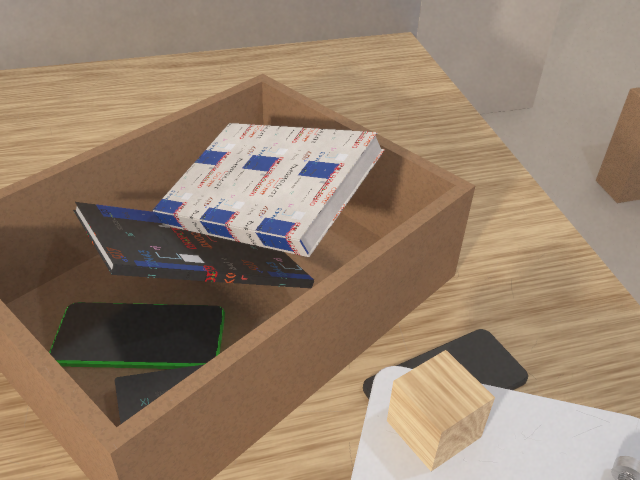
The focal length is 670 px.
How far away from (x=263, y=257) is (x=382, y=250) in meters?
0.15

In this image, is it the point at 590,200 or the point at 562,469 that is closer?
the point at 562,469

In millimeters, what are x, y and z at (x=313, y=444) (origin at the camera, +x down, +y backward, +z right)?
(171, -562, -5)

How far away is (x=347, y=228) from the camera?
2.511ft

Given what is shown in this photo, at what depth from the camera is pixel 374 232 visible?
760mm

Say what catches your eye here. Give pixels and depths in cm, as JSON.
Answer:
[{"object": "phone", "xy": [138, 335], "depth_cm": 62.9}, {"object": "book", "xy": [271, 185], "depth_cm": 59.2}]

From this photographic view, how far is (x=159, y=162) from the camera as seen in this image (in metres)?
0.72

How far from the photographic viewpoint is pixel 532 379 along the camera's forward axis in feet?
2.03

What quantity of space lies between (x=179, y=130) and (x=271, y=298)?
207 millimetres

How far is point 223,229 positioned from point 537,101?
1948mm

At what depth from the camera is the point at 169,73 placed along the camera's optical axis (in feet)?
3.38

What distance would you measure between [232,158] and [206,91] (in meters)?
0.38

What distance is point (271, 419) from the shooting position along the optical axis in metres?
0.56

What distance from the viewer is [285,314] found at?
509 millimetres

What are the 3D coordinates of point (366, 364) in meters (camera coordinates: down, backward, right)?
(0.116, -0.626, 0.043)

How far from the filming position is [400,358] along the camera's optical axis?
63.2 cm

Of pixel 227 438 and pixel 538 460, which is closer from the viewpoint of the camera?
pixel 538 460

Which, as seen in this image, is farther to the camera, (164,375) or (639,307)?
(639,307)
